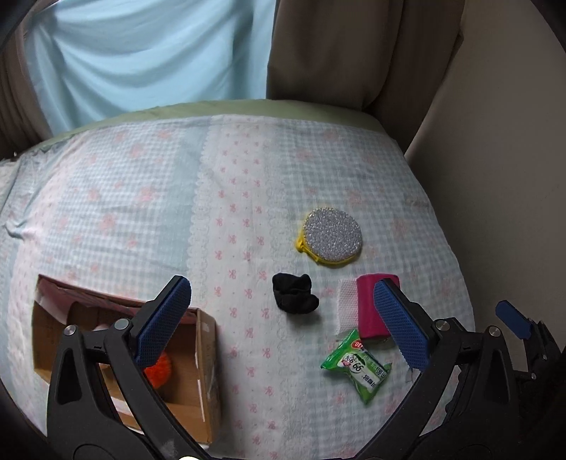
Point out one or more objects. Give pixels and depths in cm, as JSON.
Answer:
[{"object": "cardboard box", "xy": [205, 357], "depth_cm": 19.0}, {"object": "orange pom-pom", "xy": [159, 368], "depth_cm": 20.1}, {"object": "pink pouch", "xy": [370, 311], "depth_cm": 27.5}, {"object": "round silver-and-yellow sponge", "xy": [333, 241], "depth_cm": 35.6}, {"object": "green wipes pack", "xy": [357, 366], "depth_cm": 22.6}]

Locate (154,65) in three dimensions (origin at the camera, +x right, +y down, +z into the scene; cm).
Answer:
(-51.8, -60.4, 60.0)

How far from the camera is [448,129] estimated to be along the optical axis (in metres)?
0.511

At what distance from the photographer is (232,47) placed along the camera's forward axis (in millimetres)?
627

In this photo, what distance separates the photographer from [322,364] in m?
0.244

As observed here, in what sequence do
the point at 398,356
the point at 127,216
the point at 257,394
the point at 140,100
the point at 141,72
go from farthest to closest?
the point at 140,100, the point at 141,72, the point at 127,216, the point at 398,356, the point at 257,394

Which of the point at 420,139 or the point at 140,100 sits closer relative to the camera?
the point at 420,139

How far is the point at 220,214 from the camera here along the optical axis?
384mm

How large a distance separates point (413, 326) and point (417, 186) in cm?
50.9

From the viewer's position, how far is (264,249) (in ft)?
1.176

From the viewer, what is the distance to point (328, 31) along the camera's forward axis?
0.433m

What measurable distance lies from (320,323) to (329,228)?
15.8cm

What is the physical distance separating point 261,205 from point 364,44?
0.540m

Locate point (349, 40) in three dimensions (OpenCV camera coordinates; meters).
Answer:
(0.183, -0.493, 0.445)

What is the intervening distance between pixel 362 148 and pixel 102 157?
717mm

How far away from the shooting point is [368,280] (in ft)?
0.983

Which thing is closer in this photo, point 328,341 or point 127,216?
point 328,341

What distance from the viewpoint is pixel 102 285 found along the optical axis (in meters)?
0.278
